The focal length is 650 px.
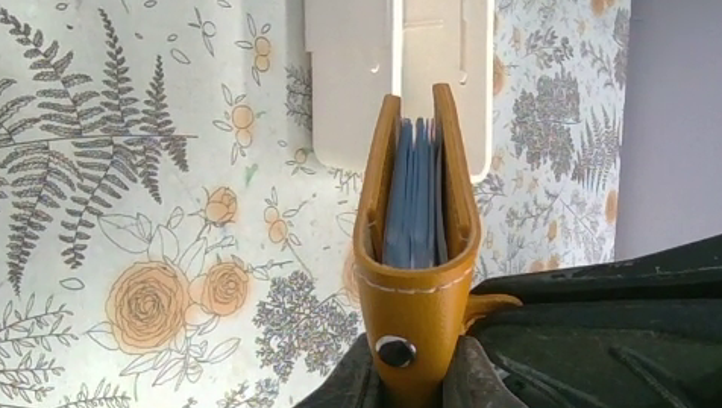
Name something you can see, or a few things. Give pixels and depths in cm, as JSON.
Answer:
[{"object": "card holder", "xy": [414, 261], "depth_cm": 10.7}]

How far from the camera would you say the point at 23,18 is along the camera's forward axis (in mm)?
246

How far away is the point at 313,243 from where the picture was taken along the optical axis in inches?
14.36

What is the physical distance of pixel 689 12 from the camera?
738 mm

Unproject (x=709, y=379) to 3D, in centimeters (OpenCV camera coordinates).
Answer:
(8.6, 4.3, 15.0)

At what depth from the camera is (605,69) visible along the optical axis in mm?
706

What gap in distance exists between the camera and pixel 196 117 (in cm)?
30.4

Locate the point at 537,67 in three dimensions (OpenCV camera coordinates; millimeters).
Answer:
(155, -119, 570)

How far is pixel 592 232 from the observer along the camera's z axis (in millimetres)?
713

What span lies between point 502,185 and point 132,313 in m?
0.336

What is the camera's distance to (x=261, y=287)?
1.107 ft

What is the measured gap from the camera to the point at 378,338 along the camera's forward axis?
10.6 cm

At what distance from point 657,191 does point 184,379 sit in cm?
65.8

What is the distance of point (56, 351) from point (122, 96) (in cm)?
10.3

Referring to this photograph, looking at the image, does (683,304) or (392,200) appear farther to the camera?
(683,304)

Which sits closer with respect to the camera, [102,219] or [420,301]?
[420,301]

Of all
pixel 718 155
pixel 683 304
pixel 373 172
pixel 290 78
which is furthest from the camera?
pixel 718 155

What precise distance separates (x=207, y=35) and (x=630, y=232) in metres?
0.652
